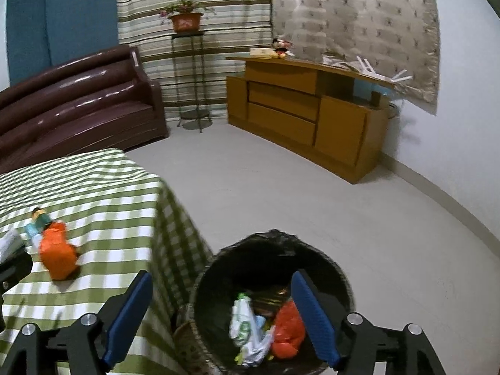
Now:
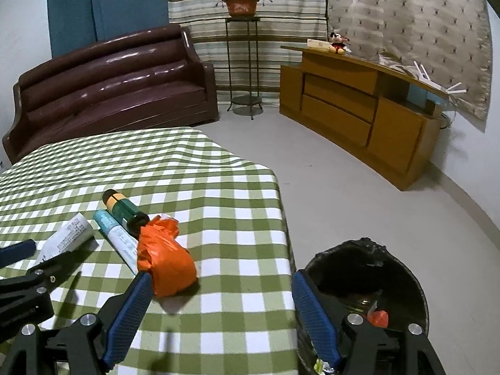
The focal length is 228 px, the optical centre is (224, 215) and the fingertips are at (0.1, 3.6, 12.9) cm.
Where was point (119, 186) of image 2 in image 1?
[45, 205]
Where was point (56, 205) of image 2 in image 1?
[4, 225]
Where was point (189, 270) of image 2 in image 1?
[68, 259]
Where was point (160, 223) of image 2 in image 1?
[55, 226]
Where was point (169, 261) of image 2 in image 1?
[53, 251]
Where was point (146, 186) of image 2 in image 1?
[63, 203]
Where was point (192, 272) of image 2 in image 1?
[71, 260]
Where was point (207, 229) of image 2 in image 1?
[93, 230]
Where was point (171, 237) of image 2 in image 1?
[60, 236]
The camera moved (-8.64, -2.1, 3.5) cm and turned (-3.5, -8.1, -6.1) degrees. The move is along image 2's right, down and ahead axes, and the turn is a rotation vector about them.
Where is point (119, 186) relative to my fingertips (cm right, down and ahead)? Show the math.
Match in image 1: (45, 205)
Lens distortion: too large to triangulate
Depth ≈ 23.8 cm
Right of the camera ≈ -11.8 cm
Down from the camera ≈ -3.3 cm
From the fingertips = (right, down, depth) − fingertips = (-11.8, -3.3, 23.8) − (0.1, 3.6, 12.9) = (-11.9, -6.9, 10.9) cm
Would closing now pinch that exact spot? no
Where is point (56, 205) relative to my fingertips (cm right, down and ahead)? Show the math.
Match in image 1: (4, 225)
Lens distortion: too large to triangulate
Depth ≈ 22.5 cm
Right of the camera ≈ -20.6 cm
Down from the camera ≈ -1.2 cm
From the fingertips = (right, down, depth) − fingertips = (-20.6, -1.2, 22.5) − (0.1, 3.6, 12.9) = (-20.7, -4.8, 9.6) cm
Would closing now pinch that exact spot? no
